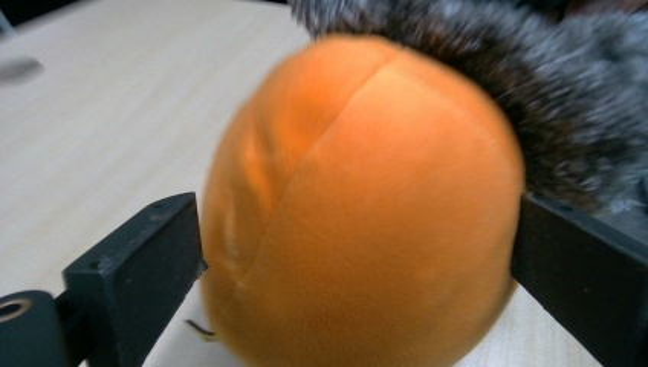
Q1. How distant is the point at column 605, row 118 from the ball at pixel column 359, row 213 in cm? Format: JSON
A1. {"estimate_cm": 6.7}

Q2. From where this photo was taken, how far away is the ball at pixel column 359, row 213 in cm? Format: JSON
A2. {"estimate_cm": 7.5}

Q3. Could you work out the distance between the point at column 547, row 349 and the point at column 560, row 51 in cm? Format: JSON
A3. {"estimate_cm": 14.2}

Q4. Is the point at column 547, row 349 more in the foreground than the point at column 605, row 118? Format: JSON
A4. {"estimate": false}

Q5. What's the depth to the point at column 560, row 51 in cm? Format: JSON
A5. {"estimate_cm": 8.4}

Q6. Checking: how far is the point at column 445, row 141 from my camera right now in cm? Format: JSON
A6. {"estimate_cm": 8.0}

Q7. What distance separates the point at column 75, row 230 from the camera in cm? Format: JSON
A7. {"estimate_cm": 20.2}

